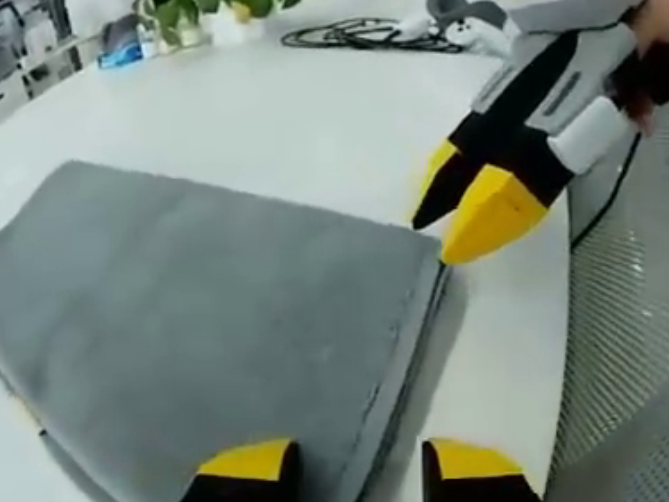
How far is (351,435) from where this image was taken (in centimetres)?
12.4

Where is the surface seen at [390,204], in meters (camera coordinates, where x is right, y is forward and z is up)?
(0.036, 0.240, 0.030)

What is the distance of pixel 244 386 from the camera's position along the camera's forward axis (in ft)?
0.46

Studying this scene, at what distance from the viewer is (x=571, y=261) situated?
7.80 inches

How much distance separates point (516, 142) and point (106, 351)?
20.5 cm

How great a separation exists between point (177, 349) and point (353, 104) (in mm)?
295

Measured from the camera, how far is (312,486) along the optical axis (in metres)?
0.11

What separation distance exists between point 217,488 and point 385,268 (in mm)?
126

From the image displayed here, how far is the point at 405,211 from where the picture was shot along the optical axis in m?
0.23

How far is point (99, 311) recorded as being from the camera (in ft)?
0.57

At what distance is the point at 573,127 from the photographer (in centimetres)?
11.6

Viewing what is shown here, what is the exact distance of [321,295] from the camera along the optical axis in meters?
0.17

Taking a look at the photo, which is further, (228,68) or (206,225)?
(228,68)

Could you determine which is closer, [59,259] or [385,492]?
[385,492]

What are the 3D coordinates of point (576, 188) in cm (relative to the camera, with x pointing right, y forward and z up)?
(18.8, 25.1, 5.2)

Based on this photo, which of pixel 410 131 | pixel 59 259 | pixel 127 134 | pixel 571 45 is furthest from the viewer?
pixel 127 134

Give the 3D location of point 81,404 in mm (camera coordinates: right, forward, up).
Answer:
(-118, 134, -67)

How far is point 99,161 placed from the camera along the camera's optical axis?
34.0 centimetres

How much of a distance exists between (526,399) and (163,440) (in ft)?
0.50

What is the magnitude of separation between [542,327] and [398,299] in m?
0.08

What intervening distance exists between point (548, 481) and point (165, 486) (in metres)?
0.15

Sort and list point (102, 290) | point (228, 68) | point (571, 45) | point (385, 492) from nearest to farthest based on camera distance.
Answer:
point (385, 492)
point (571, 45)
point (102, 290)
point (228, 68)

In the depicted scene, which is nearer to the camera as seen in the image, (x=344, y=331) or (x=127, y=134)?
(x=344, y=331)
